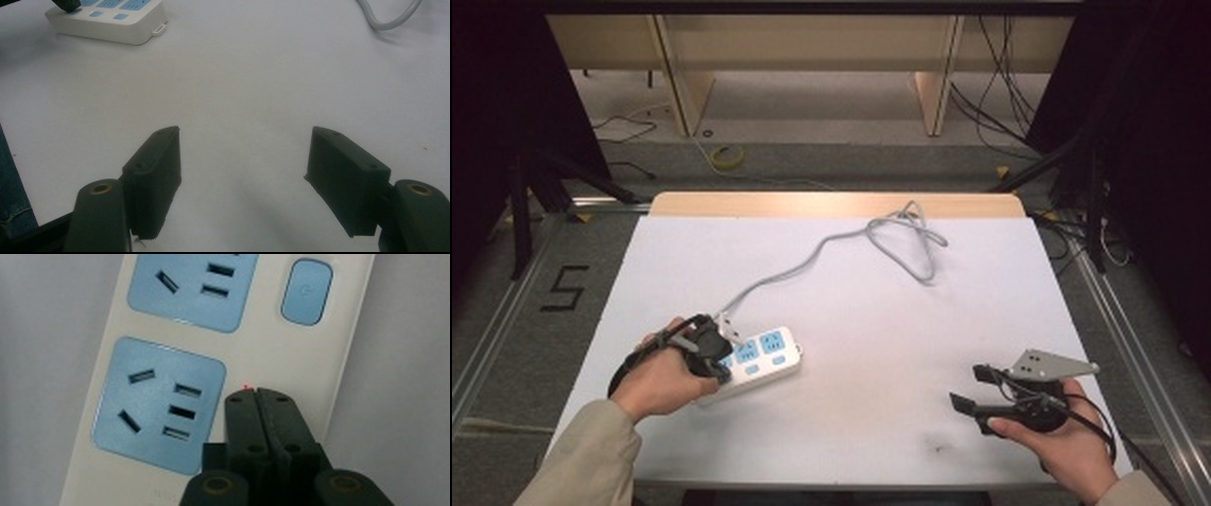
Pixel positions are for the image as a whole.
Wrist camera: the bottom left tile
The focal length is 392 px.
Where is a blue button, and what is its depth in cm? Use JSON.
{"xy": [306, 290], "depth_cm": 11.2}
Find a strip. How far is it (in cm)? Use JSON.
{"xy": [348, 314], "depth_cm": 11.2}
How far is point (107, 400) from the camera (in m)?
0.118
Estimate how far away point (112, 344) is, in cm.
11.9
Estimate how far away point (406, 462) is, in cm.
13.5
